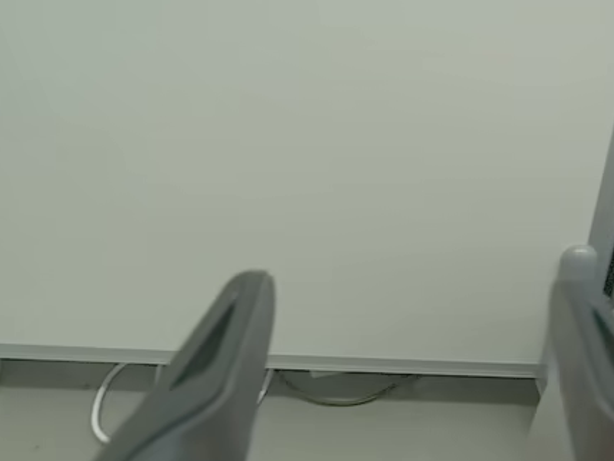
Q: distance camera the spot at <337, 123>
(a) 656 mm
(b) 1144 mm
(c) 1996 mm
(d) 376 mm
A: (a) 656 mm
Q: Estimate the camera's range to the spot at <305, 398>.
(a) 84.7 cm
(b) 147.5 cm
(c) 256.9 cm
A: (a) 84.7 cm
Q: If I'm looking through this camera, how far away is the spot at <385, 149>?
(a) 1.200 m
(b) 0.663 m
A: (b) 0.663 m
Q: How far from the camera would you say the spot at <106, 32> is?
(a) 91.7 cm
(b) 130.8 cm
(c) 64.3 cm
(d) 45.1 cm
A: (c) 64.3 cm
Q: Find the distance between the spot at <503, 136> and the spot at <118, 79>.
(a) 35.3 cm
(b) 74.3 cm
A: (a) 35.3 cm
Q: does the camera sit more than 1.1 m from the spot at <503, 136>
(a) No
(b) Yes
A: (a) No
